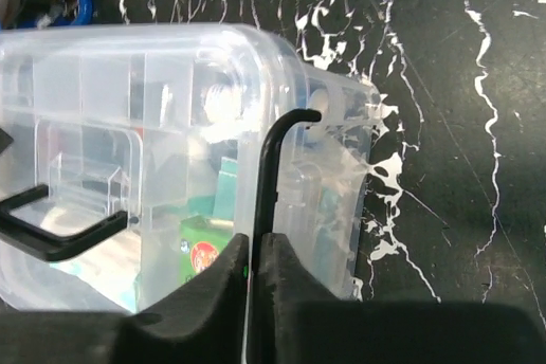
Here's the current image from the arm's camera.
Moving straight along its axis, the tool tip reaches the level of the dark handle near (49, 248) after 7 mm.
The TCP must translate sideways to align with the dark handle near (49, 248), by 83 mm left.
